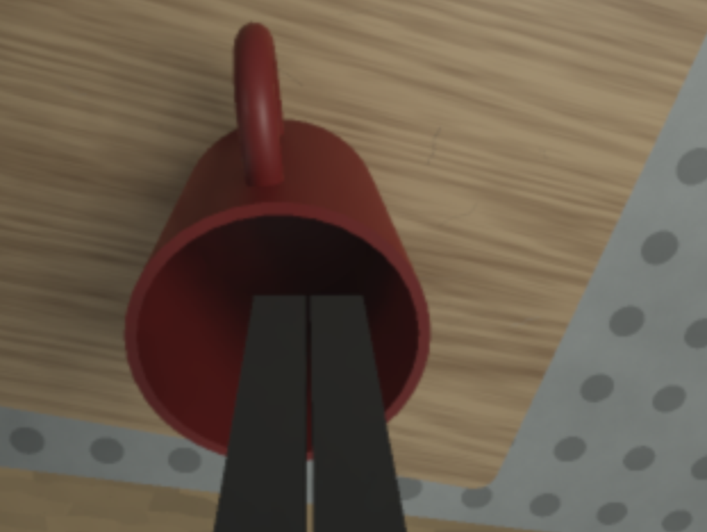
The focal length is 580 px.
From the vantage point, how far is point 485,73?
0.673 feet

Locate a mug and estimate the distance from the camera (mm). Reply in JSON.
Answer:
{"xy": [267, 258], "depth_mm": 225}

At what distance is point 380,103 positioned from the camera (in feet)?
0.675

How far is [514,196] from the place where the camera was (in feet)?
0.750

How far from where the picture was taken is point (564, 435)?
28.7 centimetres

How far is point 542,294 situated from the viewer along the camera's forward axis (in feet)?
0.822

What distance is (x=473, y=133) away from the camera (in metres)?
0.215

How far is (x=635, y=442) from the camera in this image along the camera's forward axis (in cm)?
29.3

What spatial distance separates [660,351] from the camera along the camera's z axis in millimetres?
271
